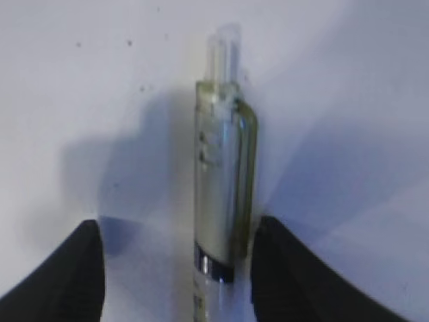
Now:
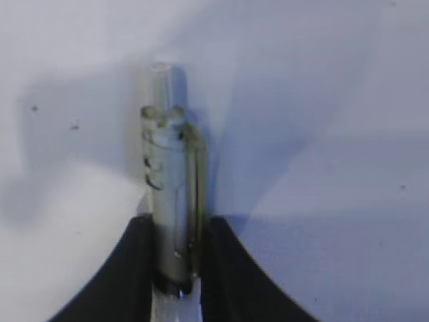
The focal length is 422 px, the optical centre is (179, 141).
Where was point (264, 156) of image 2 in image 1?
[346, 177]
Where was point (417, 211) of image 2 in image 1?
out of view
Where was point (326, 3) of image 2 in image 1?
out of view
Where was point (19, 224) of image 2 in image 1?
[75, 158]
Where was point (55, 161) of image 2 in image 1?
[141, 110]
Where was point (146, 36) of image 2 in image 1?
[288, 23]
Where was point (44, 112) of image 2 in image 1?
[153, 58]
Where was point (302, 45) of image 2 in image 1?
[428, 86]
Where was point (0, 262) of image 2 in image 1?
[36, 190]
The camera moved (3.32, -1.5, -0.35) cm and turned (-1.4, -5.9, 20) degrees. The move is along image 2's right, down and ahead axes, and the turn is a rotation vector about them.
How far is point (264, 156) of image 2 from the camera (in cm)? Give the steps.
In image 1: (346, 177)
Lens distortion: small
Corrected for the turn = (346, 177) rotated by (1.4, 5.9, -20) degrees = (398, 98)
Disparity in x = 398 − 264 = 134 px
Pixels from centre = 398 − 179 = 219 px
Depth = (focal length × move right − pixels from centre × move ahead) / disparity = (422 × 3.32 − 219 × (-0.35)) / 134 = (1401.04 − (-76.65)) / 134 = 1477.69 / 134 = 11.0 cm
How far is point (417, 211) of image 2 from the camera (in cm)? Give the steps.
In image 1: out of view, so can't triangulate
Estimated depth ≈ 11.2 cm
